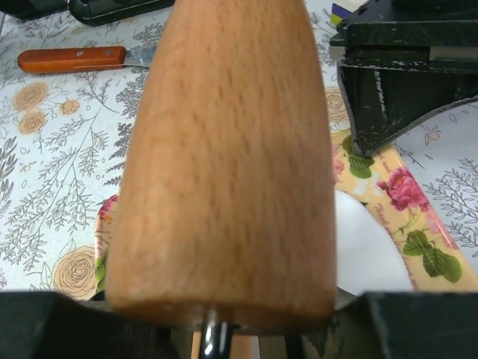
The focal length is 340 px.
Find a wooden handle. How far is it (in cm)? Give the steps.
Pixel: (38, 62)
Edges: (18, 62), (124, 58)
Size in the image = √((124 - 18)² + (62 - 58)²) = 106 px
Physical size ≈ 11.4 cm
Distance from the camera = focal length × physical size / size in the image = 340 × 11.4 / 106 = 36.6 cm
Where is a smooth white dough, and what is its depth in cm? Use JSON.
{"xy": [372, 270], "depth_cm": 20.2}
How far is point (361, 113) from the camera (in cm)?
21.6
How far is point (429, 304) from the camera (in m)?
0.035
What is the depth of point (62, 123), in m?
0.319
